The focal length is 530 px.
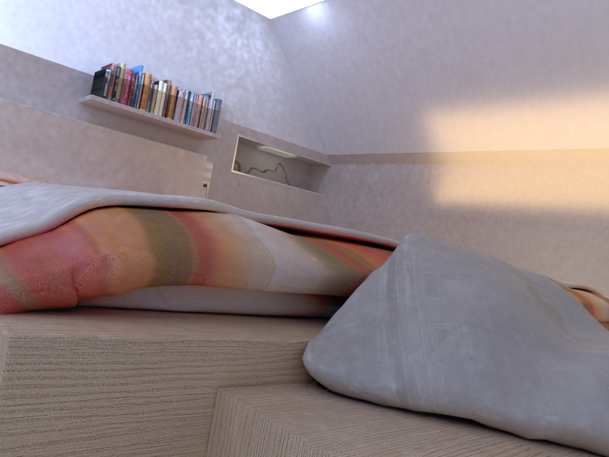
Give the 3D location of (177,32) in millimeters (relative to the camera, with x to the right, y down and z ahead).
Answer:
(-894, -1380, 3714)

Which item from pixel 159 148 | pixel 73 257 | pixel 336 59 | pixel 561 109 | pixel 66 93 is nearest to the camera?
pixel 73 257

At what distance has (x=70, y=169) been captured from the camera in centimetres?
323

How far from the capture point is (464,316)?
2.14 ft

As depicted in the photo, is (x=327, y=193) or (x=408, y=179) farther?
(x=327, y=193)

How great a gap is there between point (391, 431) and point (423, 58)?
3.29 meters

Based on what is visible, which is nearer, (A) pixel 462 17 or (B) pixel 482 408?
(B) pixel 482 408

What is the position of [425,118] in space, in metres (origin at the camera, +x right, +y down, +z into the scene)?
(0.86, -0.78, 3.74)

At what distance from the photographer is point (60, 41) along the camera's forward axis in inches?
127

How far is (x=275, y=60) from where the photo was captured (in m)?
4.28

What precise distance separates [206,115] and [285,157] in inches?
47.7

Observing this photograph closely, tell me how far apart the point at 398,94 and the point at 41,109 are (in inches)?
91.8

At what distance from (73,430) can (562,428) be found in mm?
488

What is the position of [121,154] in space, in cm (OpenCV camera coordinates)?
(-119, -48, 343)

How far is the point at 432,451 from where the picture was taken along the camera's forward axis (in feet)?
1.61

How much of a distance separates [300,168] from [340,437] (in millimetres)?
4518

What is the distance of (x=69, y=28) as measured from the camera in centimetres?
326

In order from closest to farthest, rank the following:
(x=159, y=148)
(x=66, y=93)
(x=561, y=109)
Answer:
(x=561, y=109)
(x=66, y=93)
(x=159, y=148)

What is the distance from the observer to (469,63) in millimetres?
3257

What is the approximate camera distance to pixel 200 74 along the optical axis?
3858 millimetres

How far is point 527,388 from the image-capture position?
0.59 m

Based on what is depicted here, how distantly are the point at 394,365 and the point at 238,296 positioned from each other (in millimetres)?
242
